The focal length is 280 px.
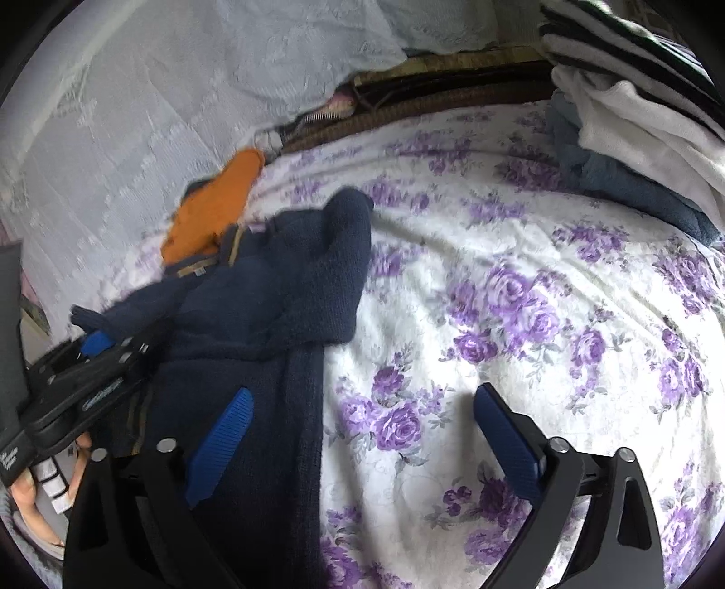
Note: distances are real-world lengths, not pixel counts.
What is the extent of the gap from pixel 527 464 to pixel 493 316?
7.9 cm

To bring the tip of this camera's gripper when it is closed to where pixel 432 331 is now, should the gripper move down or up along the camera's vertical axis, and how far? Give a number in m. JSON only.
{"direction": "up", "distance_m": 0.025}

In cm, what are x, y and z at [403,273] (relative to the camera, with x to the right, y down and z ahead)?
(2.3, -2.2, 16.9)

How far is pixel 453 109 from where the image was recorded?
292 mm

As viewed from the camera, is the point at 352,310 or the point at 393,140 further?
the point at 393,140

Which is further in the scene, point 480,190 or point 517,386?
point 480,190

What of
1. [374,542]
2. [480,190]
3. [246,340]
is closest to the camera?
[374,542]

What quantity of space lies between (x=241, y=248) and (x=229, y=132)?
1.325 feet

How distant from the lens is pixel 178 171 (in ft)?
1.623

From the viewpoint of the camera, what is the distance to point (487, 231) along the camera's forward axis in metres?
0.163

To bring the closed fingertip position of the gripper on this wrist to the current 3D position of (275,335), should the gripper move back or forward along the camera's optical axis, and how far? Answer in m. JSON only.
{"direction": "forward", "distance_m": 0.026}

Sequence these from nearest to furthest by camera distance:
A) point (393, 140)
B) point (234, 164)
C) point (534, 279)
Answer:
point (534, 279) < point (393, 140) < point (234, 164)

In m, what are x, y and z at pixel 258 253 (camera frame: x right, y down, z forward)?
(-0.096, -0.050, 0.236)

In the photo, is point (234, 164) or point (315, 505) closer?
point (315, 505)

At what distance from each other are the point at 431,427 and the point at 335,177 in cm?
26.5

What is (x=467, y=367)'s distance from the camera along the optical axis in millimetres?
116

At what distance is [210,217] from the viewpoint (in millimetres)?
298

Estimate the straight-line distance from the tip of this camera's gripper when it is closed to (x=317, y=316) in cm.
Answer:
4.6

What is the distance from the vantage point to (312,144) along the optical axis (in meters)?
0.469

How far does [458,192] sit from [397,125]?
18.2cm

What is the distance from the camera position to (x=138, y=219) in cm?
54.4

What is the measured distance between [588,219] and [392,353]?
0.553 ft

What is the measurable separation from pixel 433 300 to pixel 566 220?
0.384ft

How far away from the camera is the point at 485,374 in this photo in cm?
11.1

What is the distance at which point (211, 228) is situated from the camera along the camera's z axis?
0.289m

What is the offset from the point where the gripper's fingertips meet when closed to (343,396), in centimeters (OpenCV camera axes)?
(-1.1, 0.5, -0.1)

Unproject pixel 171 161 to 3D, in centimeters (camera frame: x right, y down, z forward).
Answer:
(-45.4, -34.7, 47.2)
